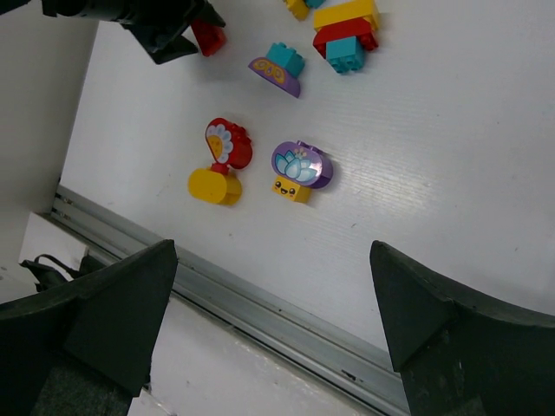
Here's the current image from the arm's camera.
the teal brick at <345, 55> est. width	3.9 cm.
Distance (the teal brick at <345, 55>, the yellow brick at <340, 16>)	4.4 cm.
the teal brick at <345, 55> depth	34.5 cm.
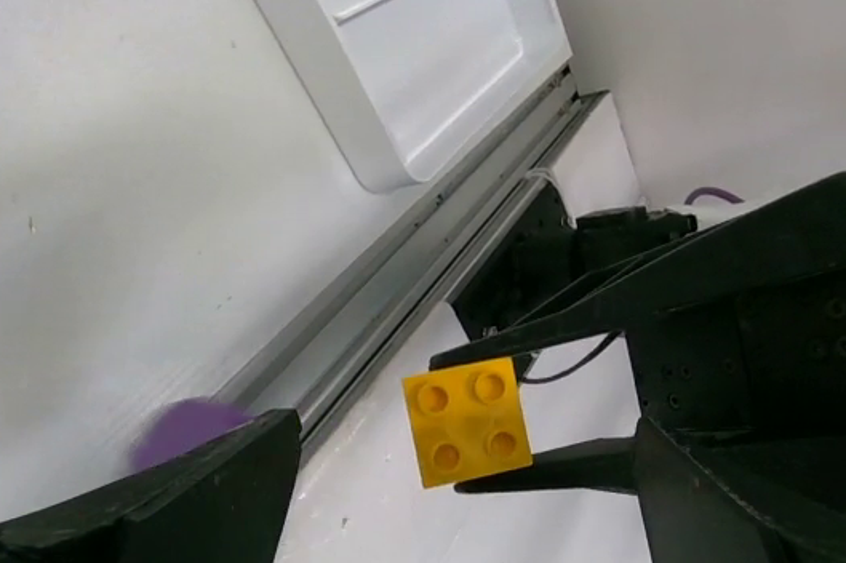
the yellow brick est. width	3.1 cm.
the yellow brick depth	17.5 cm.
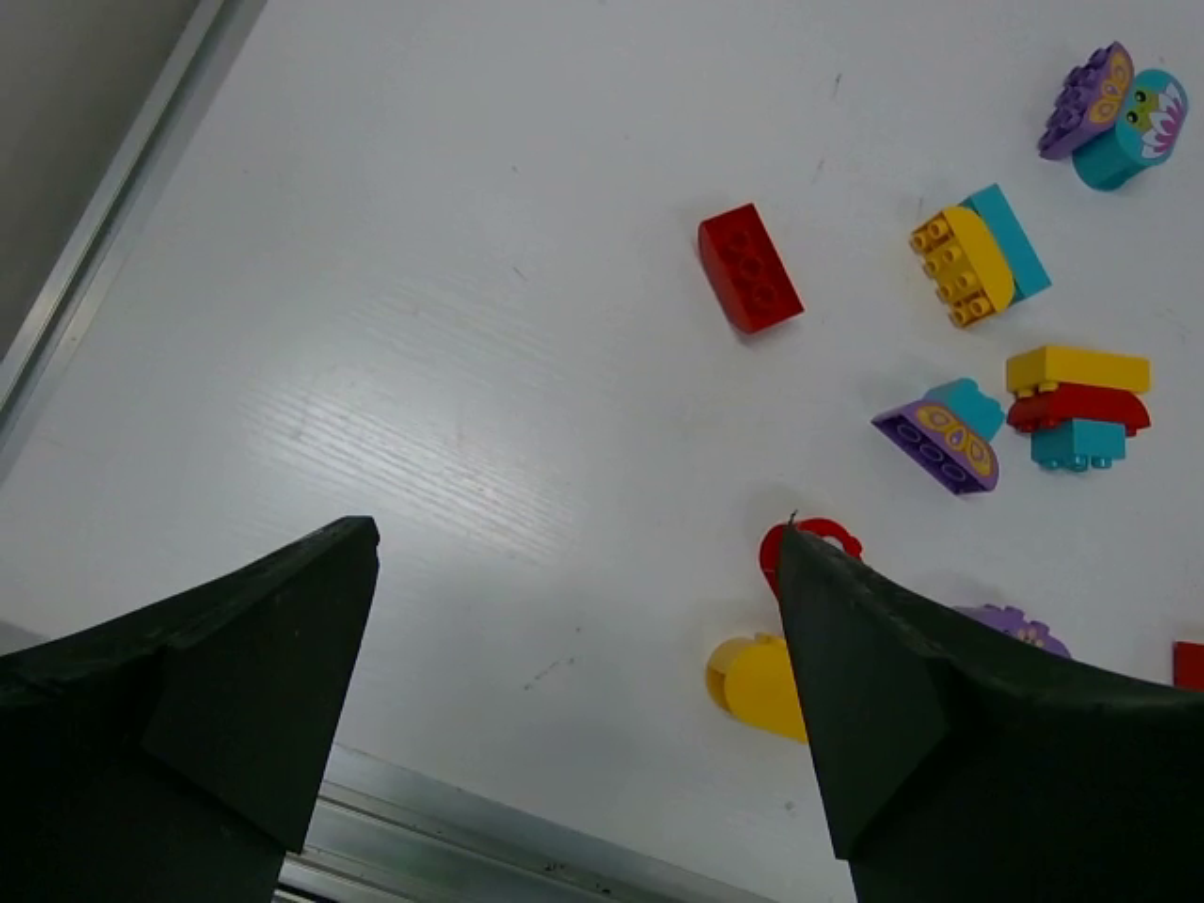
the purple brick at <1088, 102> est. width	3.5 cm.
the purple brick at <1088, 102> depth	41.7 cm.
